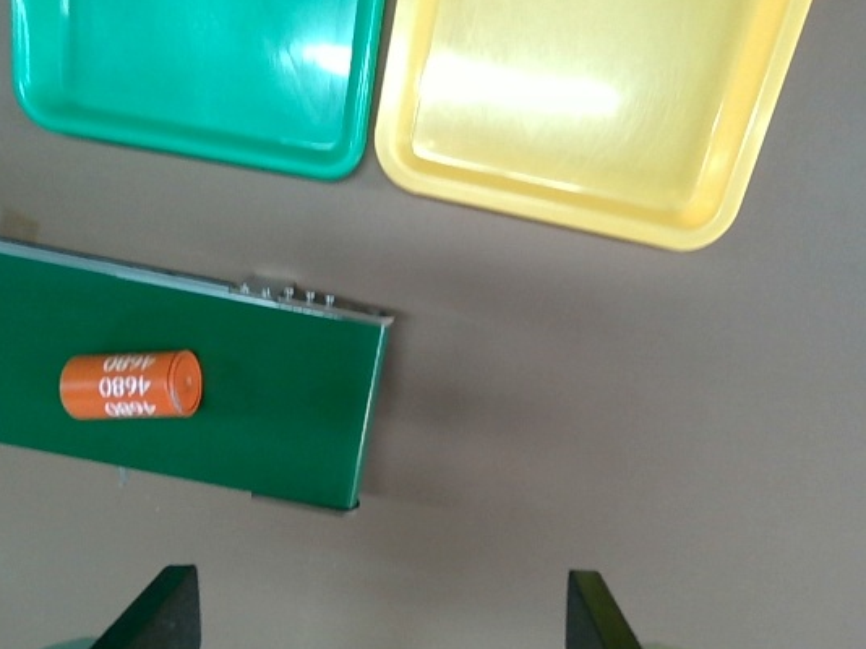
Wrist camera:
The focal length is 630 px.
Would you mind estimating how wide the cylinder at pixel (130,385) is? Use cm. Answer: About 4.4cm
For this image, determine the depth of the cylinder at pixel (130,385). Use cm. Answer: About 43.1cm
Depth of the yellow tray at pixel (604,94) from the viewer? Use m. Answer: About 0.452m
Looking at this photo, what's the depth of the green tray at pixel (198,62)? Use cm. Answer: About 45.5cm
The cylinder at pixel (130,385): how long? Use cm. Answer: About 9.5cm
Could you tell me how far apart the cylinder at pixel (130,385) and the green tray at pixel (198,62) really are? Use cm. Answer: About 23.9cm
